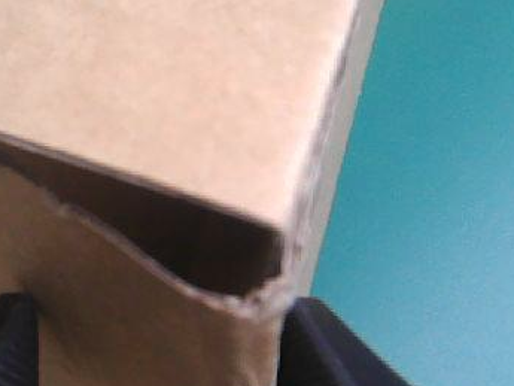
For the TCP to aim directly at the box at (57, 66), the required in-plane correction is 0.6 inches to the left and 1.9 inches up.
